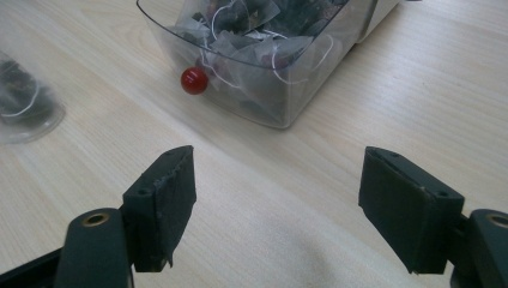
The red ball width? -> 0.6 in.
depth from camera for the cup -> 6.7 in.
